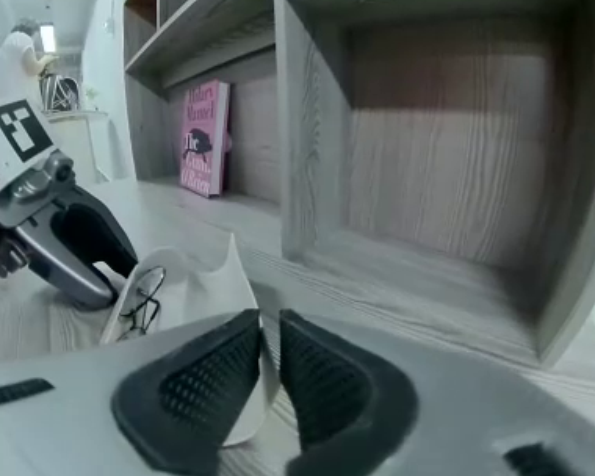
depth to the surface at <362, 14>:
18.2 cm
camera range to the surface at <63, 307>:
16.2 cm
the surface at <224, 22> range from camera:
28.7 cm
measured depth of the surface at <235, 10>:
24.8 cm
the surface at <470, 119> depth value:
20.2 cm
